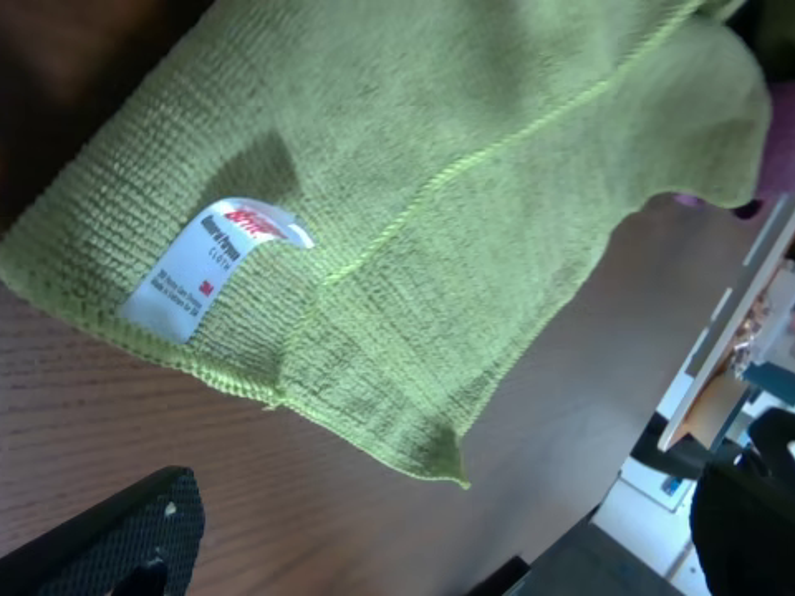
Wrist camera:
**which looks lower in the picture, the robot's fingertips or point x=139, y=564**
Point x=139, y=564.

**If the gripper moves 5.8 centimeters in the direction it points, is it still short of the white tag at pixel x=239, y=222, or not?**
No.

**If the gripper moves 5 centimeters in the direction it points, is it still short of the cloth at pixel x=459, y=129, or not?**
Yes.

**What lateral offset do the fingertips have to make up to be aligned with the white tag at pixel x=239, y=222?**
Left: 3.9 centimeters.

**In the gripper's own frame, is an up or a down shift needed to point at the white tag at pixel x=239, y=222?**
Up.

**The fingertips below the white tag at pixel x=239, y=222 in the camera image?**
Yes.

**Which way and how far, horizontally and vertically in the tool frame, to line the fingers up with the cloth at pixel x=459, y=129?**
Right: 0.7 centimeters, up: 4.9 centimeters.

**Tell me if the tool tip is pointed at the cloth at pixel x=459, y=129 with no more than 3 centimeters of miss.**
No.

